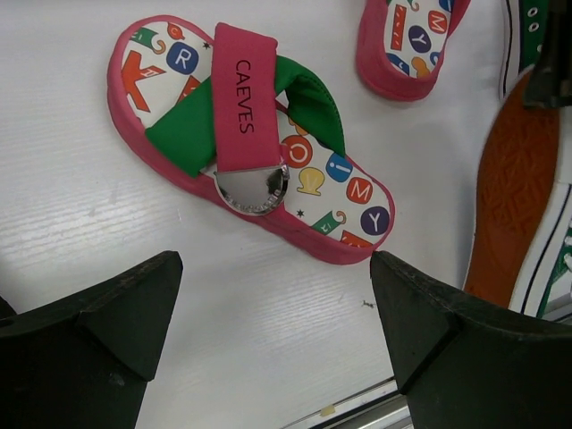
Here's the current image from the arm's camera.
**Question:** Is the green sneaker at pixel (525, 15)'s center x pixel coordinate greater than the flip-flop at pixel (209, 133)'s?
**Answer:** yes

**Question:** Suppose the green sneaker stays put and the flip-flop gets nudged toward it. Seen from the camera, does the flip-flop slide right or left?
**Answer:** right

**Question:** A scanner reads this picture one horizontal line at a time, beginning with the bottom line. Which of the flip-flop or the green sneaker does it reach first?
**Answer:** the flip-flop

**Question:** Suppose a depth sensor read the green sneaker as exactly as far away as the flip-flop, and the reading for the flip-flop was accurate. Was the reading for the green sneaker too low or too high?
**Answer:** too low

